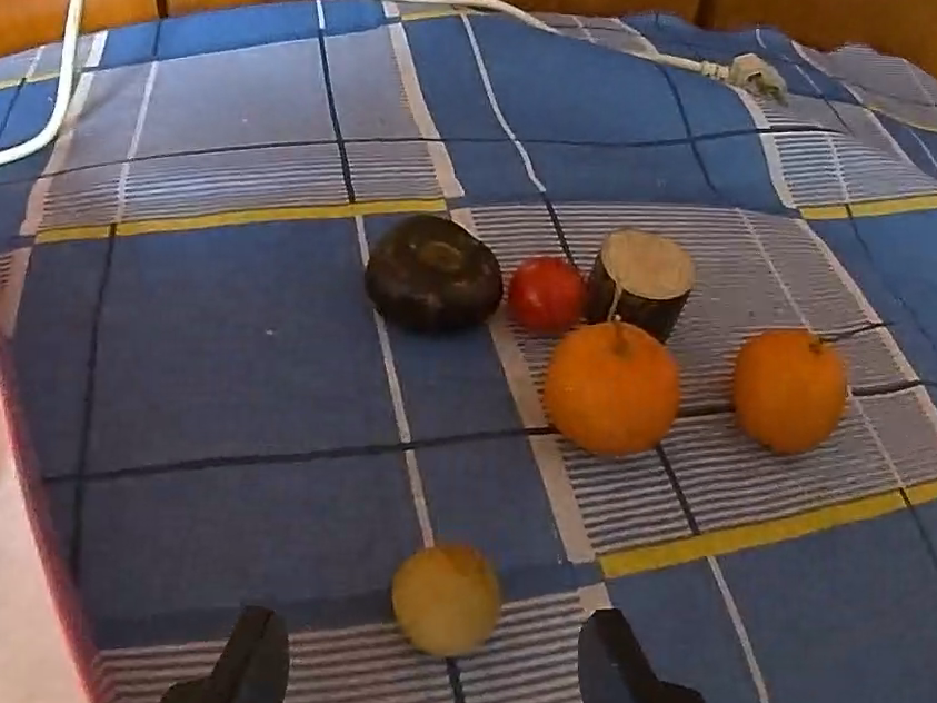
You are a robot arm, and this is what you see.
With a dark bar growing down from the image's top, would the small red fruit at x=544, y=290 stay uncovered longer than the small yellow-brown fruit at x=445, y=592? no
To crop the small red fruit at x=544, y=290 out of the photo while keeping the small yellow-brown fruit at x=445, y=592, which edge should you trim from: bottom or top? top
